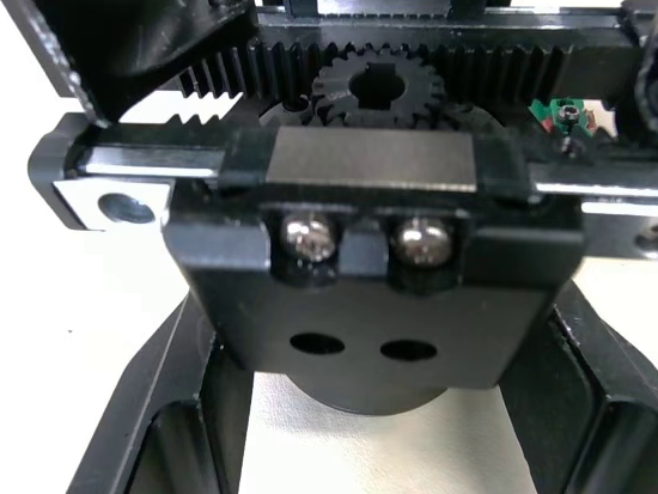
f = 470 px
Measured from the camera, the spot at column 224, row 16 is 0.064 m away.
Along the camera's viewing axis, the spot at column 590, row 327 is 0.066 m out.
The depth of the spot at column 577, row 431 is 0.063 m.
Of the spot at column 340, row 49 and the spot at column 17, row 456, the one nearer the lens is the spot at column 340, row 49.
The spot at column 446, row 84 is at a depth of 0.068 m.
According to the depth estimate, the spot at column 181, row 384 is 0.062 m from the camera.
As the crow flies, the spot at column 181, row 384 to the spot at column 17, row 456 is 0.059 m.
